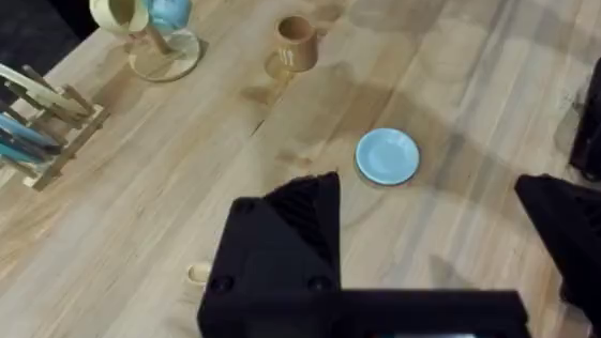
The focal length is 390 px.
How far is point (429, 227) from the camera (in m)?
0.460
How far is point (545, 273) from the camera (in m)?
0.436
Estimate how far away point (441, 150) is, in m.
0.508
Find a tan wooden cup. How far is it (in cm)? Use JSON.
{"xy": [296, 32], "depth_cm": 55.4}
